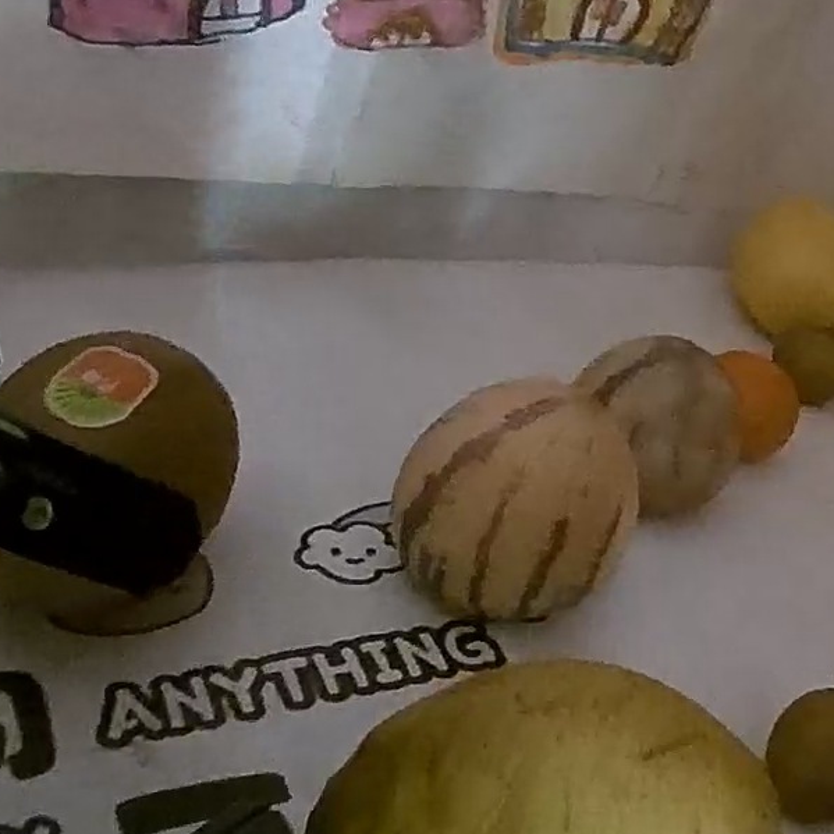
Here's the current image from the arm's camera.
> How wide is the striped melon at x=515, y=496 where the fingers would close on it? Use inches.
1.9
> Would you say the striped melon at x=515, y=496 or the golden-yellow fruit at x=561, y=829 is farther from the camera?
striped melon
